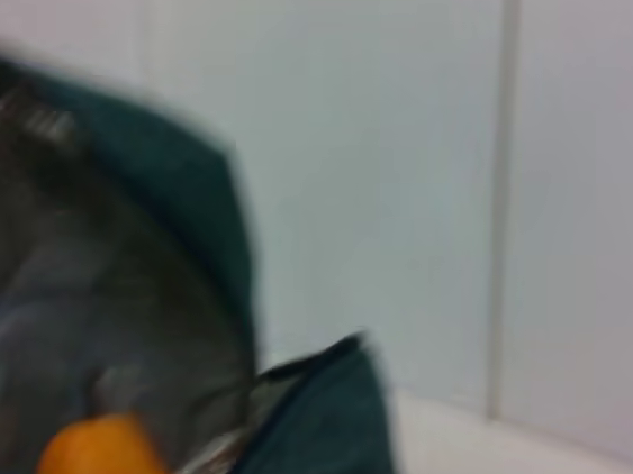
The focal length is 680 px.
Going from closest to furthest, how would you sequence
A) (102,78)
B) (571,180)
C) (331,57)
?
(571,180), (331,57), (102,78)

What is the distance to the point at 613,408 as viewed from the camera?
0.405 metres

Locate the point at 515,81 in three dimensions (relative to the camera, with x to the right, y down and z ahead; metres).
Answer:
(0.118, -0.092, 0.406)

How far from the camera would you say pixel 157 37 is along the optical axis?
620 mm

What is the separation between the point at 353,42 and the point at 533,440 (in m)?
0.294

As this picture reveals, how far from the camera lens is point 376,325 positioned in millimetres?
510

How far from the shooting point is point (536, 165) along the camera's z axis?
0.407m

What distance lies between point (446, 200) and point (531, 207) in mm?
57

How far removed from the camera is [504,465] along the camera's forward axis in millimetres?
435

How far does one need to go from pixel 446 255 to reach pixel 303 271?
134 mm

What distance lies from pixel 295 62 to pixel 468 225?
183mm

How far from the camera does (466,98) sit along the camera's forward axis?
1.404 ft

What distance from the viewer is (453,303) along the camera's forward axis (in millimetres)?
462

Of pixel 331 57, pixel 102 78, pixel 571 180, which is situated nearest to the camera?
pixel 571 180

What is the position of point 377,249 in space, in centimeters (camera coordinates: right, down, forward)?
(4.4, 0.9, 49.5)

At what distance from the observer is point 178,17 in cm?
59.7

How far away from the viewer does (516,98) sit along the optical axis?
1.337 feet

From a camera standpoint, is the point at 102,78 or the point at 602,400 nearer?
the point at 602,400

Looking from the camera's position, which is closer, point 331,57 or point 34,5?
point 331,57

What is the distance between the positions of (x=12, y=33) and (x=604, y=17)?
673 mm

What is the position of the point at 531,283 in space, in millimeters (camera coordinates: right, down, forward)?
(133, 29, 424)

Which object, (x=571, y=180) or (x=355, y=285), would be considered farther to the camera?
(x=355, y=285)
